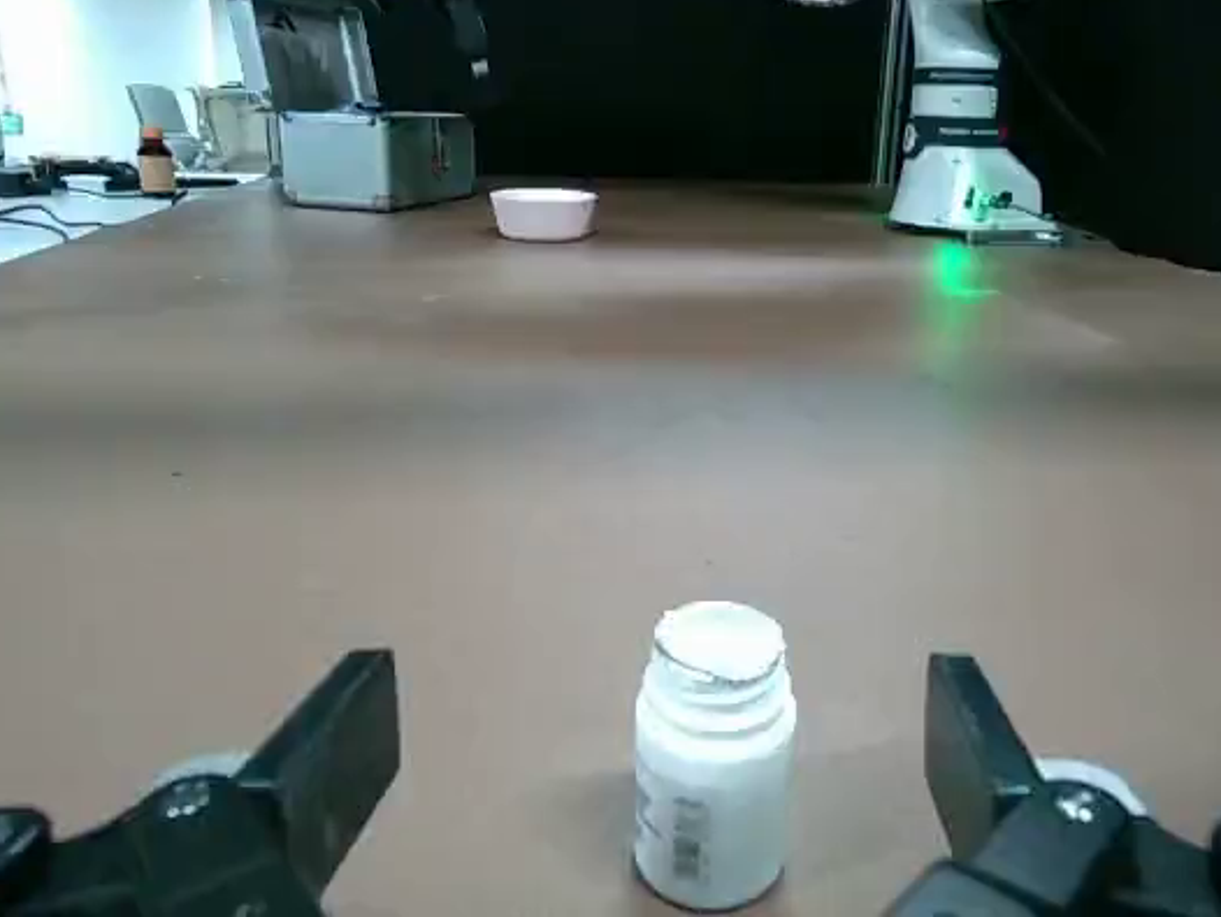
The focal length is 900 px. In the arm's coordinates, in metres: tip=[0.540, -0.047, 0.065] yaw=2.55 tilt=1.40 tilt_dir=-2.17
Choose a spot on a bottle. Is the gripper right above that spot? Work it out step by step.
Bottle: pixel (713, 751)
Spot straight below the gripper: below the picture
Error right in the picture ≈ 0.008 m
Error up in the picture ≈ 0.011 m
Picture right, in the arm's axes = (cos(yaw), sin(yaw)) = (cos(2.55), sin(2.55)) = (-0.830, 0.558)
Picture up, in the arm's axes = (-sin(yaw), cos(yaw)) = (-0.558, -0.830)
Move = error right × picture right + error up × picture up = 0.008 × (-0.830, 0.558) + 0.011 × (-0.558, -0.830) = (-0.013, -0.005) m
Target = tip + move = (0.540, -0.047) + (-0.013, -0.005) = (0.527, -0.052) m
Length of the move = √((-0.013)² + (-0.005)²) = 0.014 m
Lined up (within 0.02 m)? 0.014 < 0.02, so yes
